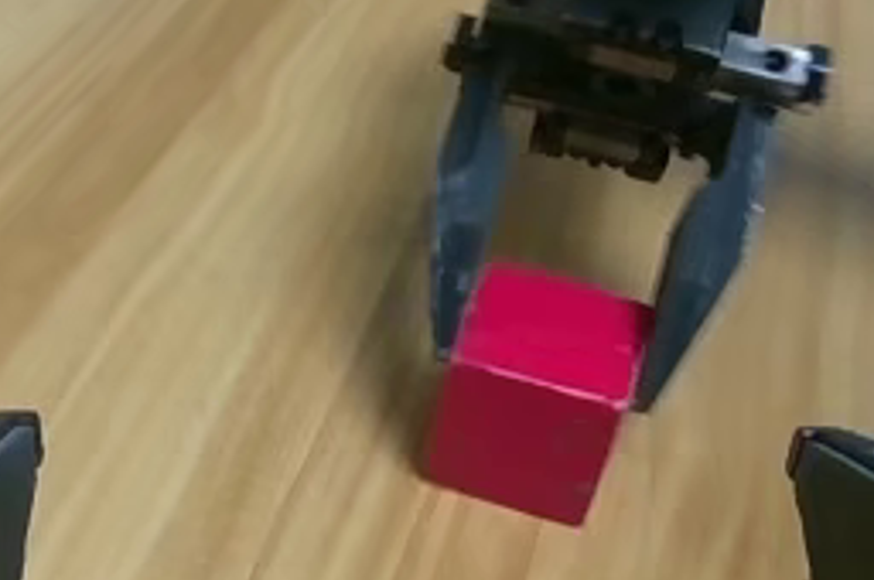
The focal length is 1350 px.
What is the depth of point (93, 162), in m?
0.417
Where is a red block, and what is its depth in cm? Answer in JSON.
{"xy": [544, 366], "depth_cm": 30.4}
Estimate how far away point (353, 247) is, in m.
0.398
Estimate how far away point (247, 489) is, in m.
0.321
